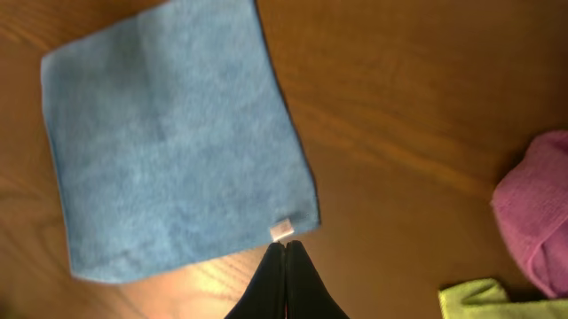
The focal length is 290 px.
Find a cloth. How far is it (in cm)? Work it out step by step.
Pixel: (184, 175)
Endpoints: (134, 17), (201, 260)
Apparent size = √((201 − 134)² + (260 − 17)²) = 252 px
Physical size ≈ 30.4 cm
Distance from the camera = focal length × physical size ÷ apparent size = 290 × 30.4 ÷ 252 = 35.0 cm
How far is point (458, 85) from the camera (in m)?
0.274
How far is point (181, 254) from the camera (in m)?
0.318
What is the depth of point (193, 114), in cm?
32.8
